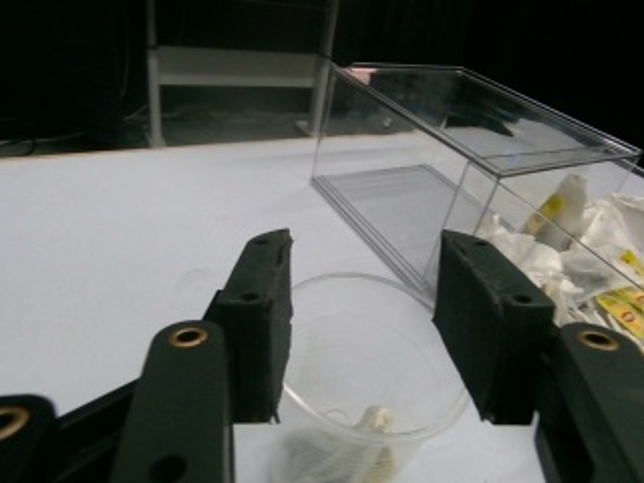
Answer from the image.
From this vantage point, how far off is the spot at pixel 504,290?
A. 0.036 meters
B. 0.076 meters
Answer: B
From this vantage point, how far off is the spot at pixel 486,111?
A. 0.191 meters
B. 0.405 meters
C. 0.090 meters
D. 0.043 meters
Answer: B
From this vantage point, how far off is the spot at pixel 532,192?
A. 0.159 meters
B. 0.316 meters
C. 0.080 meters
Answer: B
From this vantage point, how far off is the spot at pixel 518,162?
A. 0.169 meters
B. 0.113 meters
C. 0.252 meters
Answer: C
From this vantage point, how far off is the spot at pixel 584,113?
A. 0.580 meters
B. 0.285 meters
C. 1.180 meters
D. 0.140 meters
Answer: C
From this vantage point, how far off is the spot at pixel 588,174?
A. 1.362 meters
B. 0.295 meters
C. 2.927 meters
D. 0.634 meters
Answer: B
